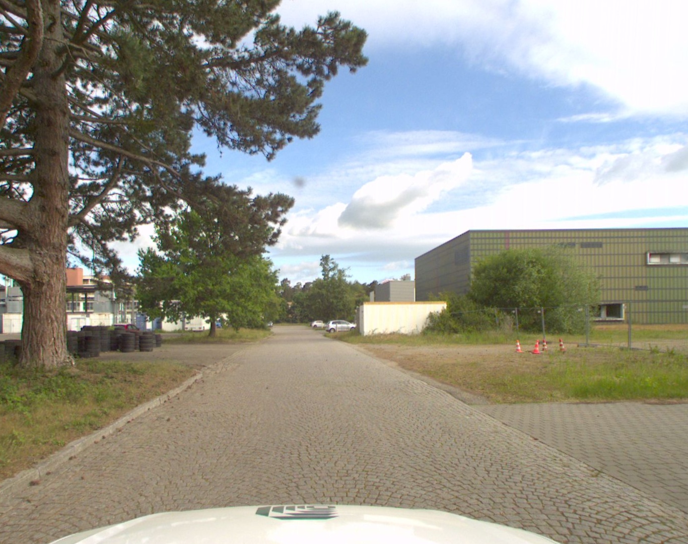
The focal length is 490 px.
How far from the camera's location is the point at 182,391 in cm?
1058

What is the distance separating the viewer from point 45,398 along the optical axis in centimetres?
739

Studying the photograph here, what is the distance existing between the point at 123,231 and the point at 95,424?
509 inches

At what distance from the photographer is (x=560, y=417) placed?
7795 mm

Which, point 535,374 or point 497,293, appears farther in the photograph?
point 497,293

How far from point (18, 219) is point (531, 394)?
1150 centimetres

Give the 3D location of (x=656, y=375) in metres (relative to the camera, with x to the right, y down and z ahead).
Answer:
(6.99, 2.37, 11.81)

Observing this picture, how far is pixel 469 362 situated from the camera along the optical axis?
17316 millimetres

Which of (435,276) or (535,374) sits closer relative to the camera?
(535,374)

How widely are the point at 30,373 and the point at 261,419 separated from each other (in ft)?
20.1

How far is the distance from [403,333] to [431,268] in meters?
31.1

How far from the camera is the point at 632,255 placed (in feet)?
176

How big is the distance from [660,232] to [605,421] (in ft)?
179

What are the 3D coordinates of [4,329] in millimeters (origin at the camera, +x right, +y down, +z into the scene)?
(-48075, 7865, 63440)

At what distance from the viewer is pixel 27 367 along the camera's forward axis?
994 centimetres

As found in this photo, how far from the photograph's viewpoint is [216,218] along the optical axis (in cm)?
1658

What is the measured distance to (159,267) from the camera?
35.0 metres

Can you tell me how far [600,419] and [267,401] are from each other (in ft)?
17.9

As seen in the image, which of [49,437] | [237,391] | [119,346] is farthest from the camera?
[119,346]

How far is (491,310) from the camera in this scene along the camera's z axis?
34.7m

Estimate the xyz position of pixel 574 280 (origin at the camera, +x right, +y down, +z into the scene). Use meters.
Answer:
(16.03, 0.72, 36.89)

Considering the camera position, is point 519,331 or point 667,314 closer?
point 519,331

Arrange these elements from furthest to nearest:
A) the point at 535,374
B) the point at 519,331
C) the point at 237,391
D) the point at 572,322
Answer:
1. the point at 572,322
2. the point at 519,331
3. the point at 535,374
4. the point at 237,391
